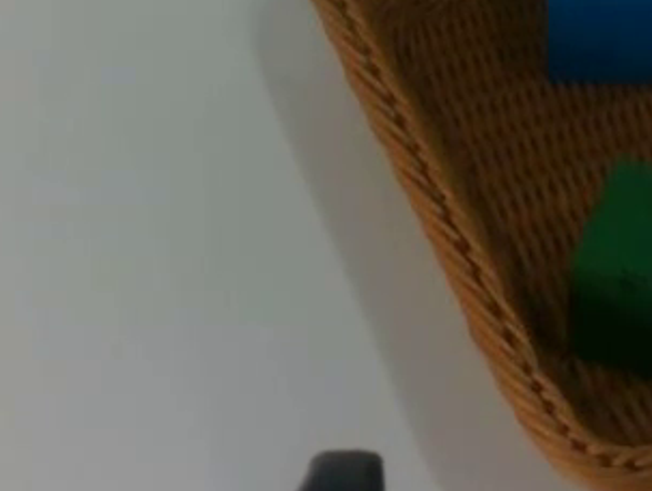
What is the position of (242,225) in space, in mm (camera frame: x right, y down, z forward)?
(-32, -8, 508)

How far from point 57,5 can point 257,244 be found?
172 mm

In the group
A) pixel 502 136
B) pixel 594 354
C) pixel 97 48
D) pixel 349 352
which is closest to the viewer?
pixel 594 354

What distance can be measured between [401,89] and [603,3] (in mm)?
89

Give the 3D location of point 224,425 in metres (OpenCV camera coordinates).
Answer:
(-0.034, 0.061, 0.455)

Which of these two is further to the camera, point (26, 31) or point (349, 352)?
point (26, 31)

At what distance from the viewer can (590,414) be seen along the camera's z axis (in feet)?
1.408

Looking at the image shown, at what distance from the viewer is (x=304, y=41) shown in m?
0.567

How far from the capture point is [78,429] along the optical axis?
18.17 inches

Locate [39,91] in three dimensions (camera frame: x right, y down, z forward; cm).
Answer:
(-12.0, -6.5, 56.5)

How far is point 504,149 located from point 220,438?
15.5cm

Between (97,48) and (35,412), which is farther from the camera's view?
(97,48)

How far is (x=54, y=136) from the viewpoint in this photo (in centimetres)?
54.7

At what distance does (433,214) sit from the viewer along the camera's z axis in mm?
425

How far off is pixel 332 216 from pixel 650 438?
0.151m

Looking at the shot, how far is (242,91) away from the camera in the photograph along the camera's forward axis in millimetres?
552

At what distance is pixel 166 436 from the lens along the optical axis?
456mm

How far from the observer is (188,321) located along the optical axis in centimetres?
48.3

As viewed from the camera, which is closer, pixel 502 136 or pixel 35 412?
pixel 35 412

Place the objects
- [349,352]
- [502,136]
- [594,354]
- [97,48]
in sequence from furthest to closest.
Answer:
[97,48], [502,136], [349,352], [594,354]

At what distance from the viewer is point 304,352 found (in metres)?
0.470

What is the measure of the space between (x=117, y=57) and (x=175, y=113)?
4.5 cm
